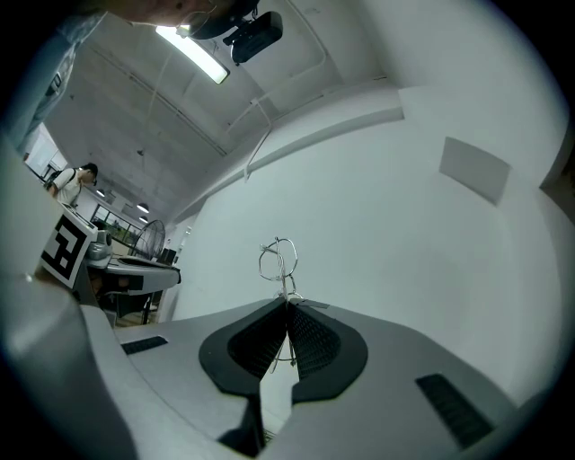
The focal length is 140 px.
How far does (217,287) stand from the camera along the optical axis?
2.178 ft

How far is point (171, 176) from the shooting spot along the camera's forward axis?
3.074 metres

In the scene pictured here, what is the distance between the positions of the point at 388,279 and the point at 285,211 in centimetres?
49.0

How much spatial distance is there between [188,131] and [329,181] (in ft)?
10.890

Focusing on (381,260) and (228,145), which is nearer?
(381,260)

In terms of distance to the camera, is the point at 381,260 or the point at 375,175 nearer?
the point at 381,260

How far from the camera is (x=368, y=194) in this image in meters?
0.427

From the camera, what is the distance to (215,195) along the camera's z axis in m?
1.595

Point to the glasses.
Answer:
[276, 261]

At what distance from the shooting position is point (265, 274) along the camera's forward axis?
1.701 feet

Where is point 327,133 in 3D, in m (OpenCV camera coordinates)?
(0.258, -0.630, 0.751)

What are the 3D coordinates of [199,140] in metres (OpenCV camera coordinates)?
(-1.893, -1.929, 2.289)

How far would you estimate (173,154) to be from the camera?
2630 millimetres

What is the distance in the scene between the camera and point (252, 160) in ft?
3.873

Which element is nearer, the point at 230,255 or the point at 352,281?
the point at 352,281

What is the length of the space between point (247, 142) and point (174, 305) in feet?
7.619

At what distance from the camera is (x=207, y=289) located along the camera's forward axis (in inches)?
28.12

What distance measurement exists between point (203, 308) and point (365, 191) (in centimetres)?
99.2
